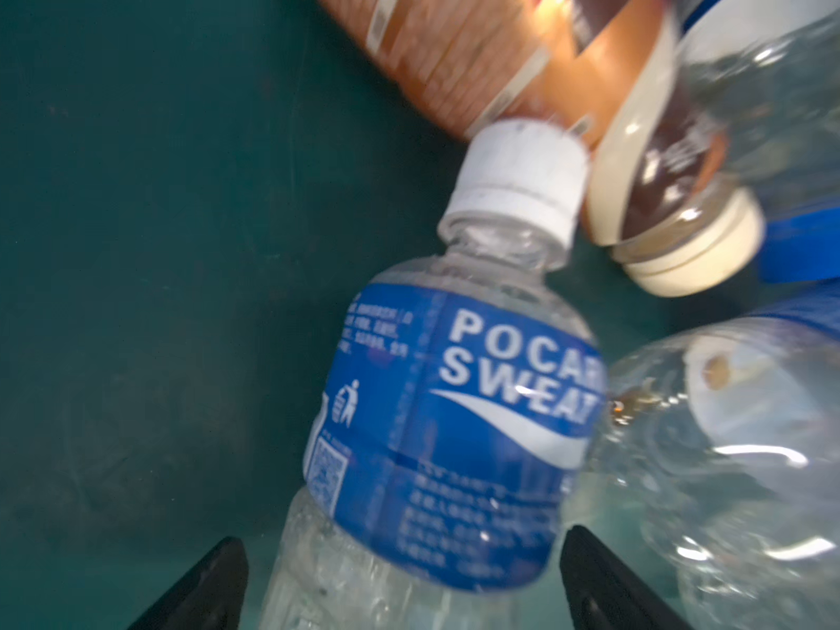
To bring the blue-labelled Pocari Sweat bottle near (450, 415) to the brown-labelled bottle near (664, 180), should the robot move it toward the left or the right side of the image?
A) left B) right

B)

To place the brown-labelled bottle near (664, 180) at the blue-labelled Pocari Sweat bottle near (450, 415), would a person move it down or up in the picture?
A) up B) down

B)

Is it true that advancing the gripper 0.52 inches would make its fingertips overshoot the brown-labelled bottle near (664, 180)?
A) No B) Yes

A)

